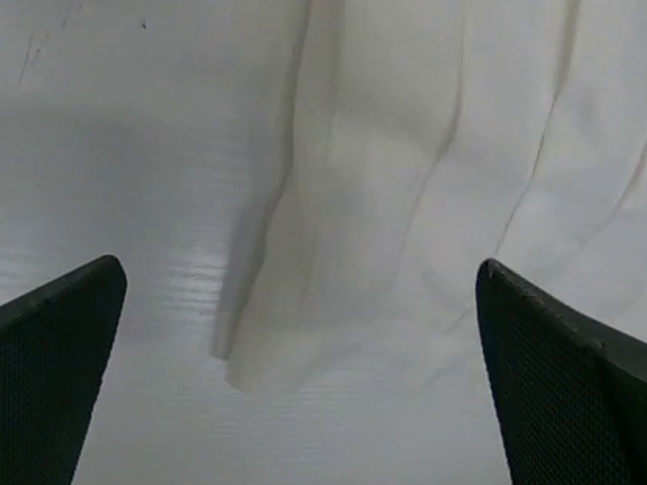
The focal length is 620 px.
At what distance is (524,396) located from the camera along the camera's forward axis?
115 millimetres

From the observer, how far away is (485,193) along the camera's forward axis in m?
0.272

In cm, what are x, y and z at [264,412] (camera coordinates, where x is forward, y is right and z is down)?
(28.0, -2.6, 7.5)

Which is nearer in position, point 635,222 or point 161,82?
point 161,82

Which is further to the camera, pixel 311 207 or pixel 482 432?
pixel 482 432

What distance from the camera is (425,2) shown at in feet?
0.732

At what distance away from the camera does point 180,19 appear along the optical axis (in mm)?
199

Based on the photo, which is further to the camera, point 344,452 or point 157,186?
point 344,452

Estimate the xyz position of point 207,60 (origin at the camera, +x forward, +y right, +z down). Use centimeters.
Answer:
(20.8, -4.0, -6.3)

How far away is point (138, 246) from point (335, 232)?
0.262ft

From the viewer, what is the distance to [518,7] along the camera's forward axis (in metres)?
0.239

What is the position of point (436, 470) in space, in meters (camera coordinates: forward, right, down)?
(0.351, 0.063, 0.126)

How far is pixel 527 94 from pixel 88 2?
17.4cm

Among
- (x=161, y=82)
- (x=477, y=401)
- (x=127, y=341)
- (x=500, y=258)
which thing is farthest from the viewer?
(x=477, y=401)

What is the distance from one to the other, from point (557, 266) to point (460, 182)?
0.305 ft

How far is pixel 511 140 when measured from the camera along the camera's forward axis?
26.1 cm

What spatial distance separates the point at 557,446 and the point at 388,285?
0.183 metres

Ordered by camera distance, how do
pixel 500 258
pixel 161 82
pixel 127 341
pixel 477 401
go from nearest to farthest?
1. pixel 161 82
2. pixel 127 341
3. pixel 500 258
4. pixel 477 401

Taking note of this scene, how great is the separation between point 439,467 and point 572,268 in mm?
132

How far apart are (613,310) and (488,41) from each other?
0.202 metres

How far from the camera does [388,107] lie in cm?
23.8

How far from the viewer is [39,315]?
10.7cm

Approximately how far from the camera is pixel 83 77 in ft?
0.633
